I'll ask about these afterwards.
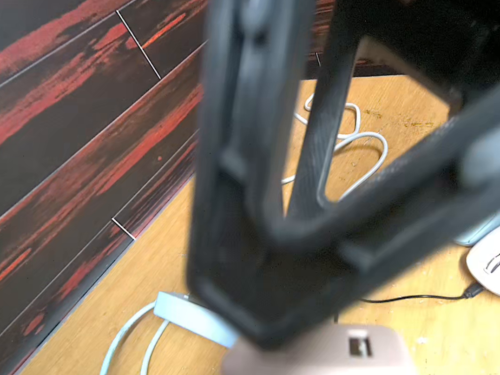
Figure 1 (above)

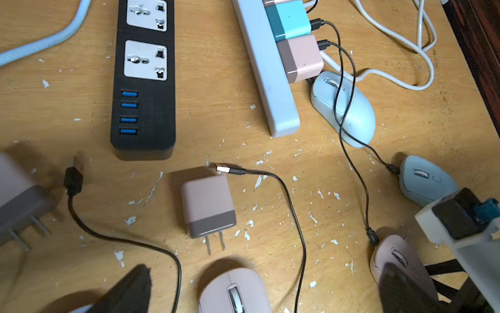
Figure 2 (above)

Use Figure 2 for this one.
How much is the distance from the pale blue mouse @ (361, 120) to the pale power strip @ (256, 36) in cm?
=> 16.1 centimetres
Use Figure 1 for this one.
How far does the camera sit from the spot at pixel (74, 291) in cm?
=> 56.4 centimetres
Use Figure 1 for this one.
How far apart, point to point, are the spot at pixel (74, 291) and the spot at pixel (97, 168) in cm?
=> 19.1 centimetres
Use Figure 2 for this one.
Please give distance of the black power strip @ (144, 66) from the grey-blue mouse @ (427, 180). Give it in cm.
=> 36.8 centimetres
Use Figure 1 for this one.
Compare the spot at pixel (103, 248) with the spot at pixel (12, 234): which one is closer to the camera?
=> the spot at pixel (12, 234)
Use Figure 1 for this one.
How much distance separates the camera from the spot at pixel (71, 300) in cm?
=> 56.3 centimetres
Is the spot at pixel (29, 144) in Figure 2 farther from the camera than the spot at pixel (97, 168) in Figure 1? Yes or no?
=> no
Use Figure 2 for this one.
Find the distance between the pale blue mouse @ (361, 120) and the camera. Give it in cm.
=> 30.0 centimetres
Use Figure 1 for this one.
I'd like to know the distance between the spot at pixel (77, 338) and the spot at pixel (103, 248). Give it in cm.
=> 14.3 centimetres
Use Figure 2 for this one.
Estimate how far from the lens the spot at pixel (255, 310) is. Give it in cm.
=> 21.4 centimetres
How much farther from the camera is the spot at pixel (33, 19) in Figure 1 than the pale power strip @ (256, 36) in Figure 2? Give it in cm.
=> 25.1 centimetres
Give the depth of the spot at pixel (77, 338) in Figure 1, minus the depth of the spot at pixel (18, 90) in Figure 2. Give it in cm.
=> 28.5 centimetres
